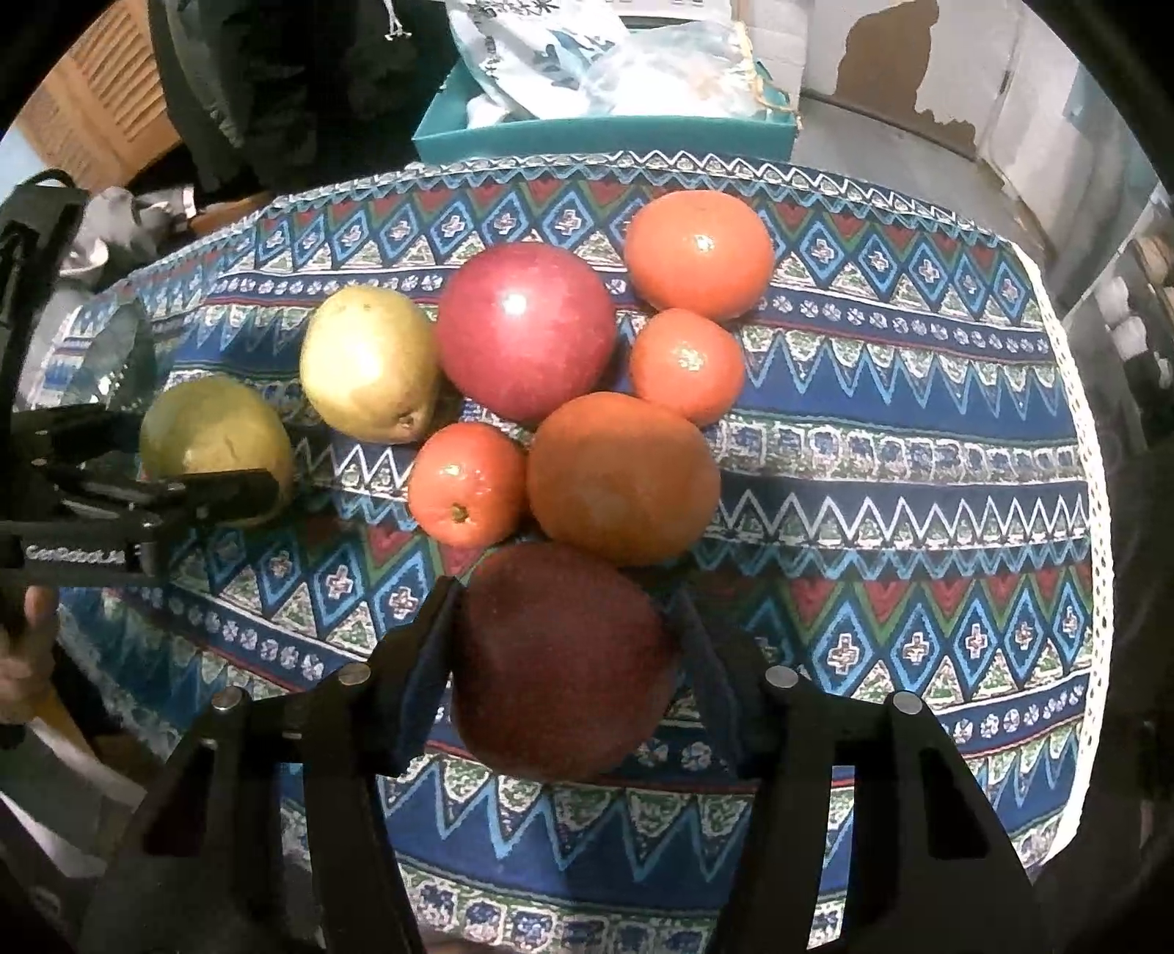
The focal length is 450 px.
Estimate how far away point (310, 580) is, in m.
0.18
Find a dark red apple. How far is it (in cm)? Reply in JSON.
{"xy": [527, 316], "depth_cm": 14.2}
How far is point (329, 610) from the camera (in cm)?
17.4
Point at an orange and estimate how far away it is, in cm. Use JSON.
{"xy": [621, 478], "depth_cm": 12.8}
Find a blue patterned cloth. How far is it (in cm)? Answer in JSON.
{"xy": [910, 525], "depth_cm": 15.4}
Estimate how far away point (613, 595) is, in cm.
10.1
